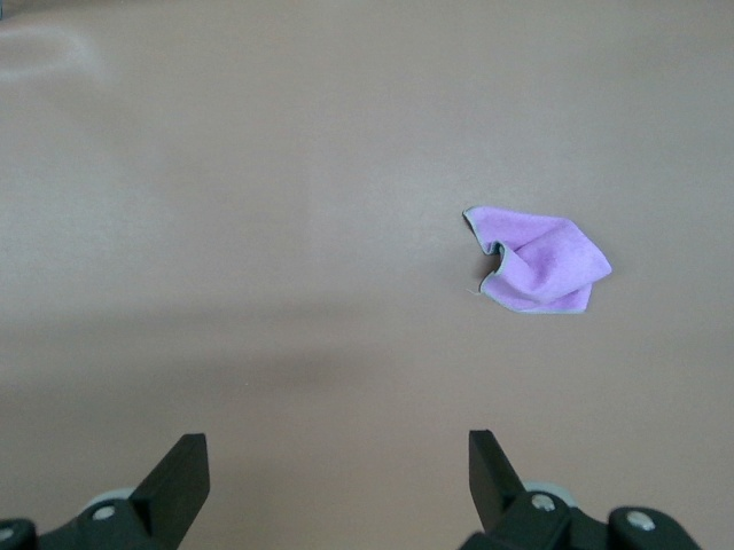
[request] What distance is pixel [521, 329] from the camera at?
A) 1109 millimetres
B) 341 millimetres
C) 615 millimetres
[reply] C
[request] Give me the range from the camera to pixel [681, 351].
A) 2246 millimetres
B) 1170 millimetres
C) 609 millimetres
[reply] C
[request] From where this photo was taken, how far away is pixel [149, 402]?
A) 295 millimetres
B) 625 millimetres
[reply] B
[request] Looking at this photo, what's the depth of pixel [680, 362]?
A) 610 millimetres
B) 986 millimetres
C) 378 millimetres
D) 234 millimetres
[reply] A
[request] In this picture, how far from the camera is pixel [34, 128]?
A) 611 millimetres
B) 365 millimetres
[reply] A
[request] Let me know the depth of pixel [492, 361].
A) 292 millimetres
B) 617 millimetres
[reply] B
